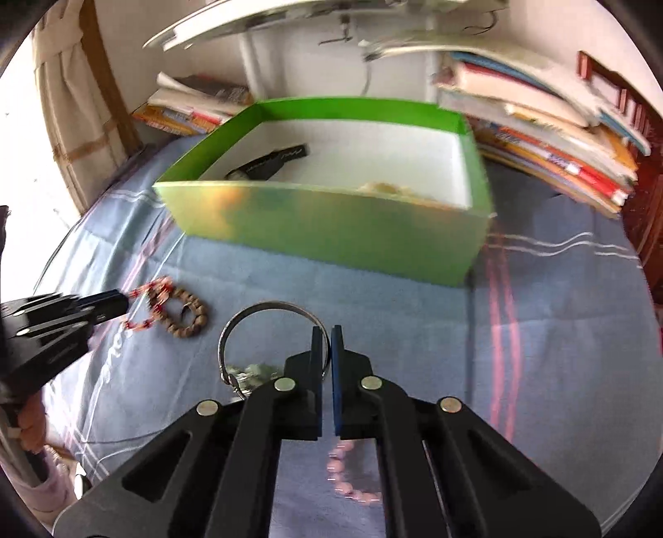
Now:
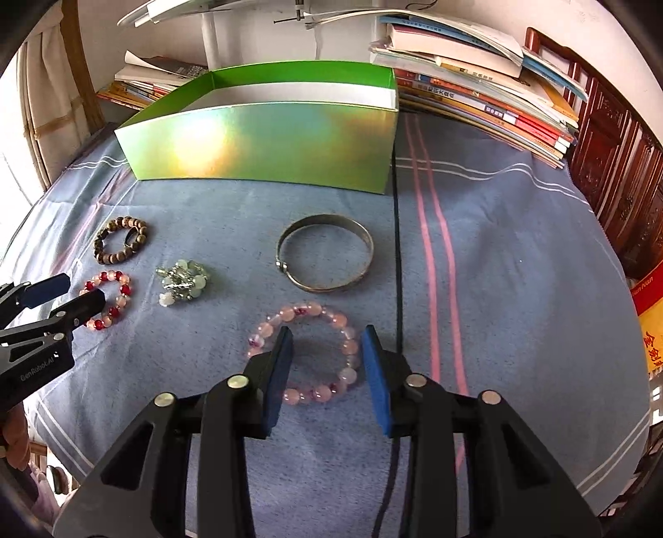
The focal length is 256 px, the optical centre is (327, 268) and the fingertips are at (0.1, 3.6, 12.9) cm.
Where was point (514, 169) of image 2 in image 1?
[579, 242]
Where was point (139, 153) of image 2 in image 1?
[185, 212]
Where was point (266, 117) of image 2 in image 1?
[341, 206]
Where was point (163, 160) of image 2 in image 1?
[215, 224]
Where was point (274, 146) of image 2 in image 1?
[348, 236]
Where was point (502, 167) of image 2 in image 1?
[567, 237]
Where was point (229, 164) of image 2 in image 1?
[293, 243]
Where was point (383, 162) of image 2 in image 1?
[464, 263]
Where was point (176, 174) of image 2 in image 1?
[229, 238]
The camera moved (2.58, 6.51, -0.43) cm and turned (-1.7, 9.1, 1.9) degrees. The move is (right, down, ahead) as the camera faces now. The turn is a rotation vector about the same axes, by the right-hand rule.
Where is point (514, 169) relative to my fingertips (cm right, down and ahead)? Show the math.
Same point in image 1: (579, 242)
Lens distortion: too large to triangulate
Depth ≈ 20.2 cm
Right of the camera ≈ 19.7 cm
Down from the camera ≈ -10.6 cm
Offset = (right, down, depth) − fingertips = (19.7, -10.6, 20.2) − (0.1, 3.6, 12.9) = (19.6, -14.2, 7.3) cm
If I closed now, would that point be between the fingertips? no
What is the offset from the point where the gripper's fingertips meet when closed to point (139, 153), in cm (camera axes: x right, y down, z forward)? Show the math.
Same point in image 1: (185, 212)
Lens distortion: too large to triangulate
Depth ≈ 18.8 cm
Right of the camera ≈ -19.4 cm
Down from the camera ≈ -11.9 cm
Offset = (right, down, depth) − fingertips = (-19.4, -11.9, 18.8) − (0.1, 3.6, 12.9) = (-19.5, -15.5, 5.9) cm
If I closed now, would that point be between the fingertips? no
